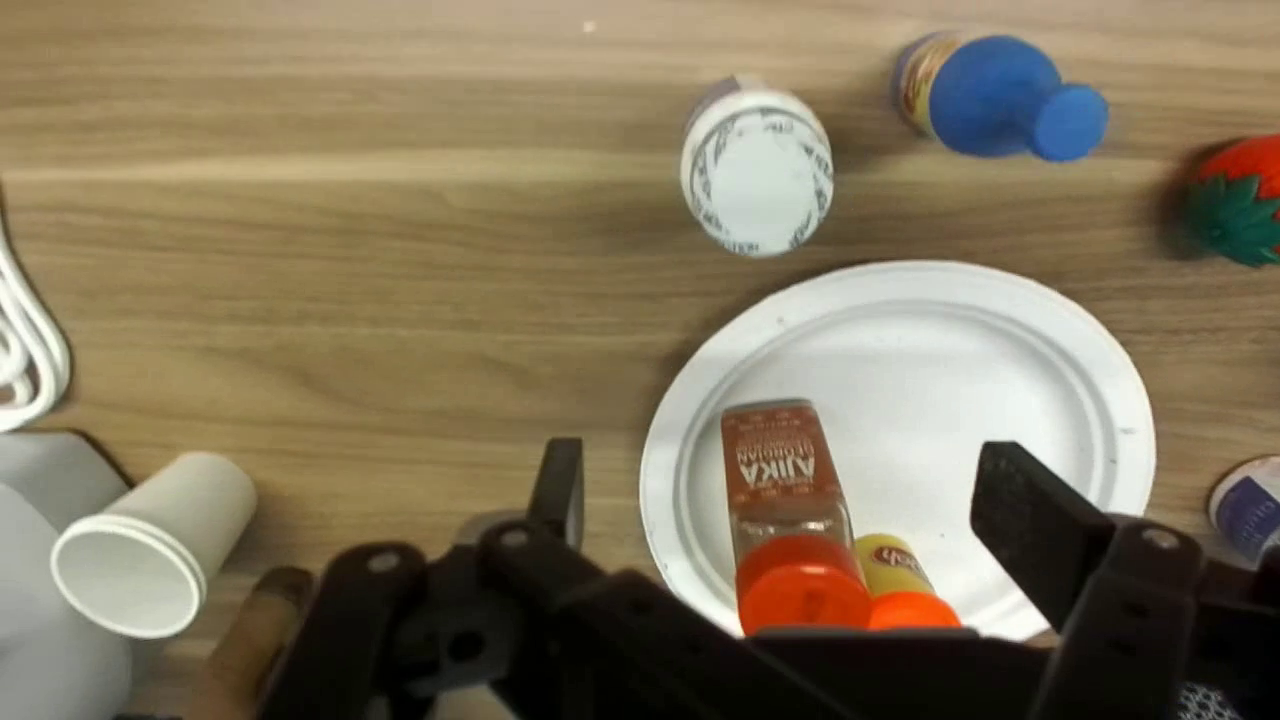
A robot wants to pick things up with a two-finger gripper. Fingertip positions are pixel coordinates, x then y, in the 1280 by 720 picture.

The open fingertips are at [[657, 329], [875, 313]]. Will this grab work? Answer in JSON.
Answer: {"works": false, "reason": "misses"}

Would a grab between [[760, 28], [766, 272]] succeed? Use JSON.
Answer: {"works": true}

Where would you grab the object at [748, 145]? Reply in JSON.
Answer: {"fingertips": [[662, 199], [853, 115]]}

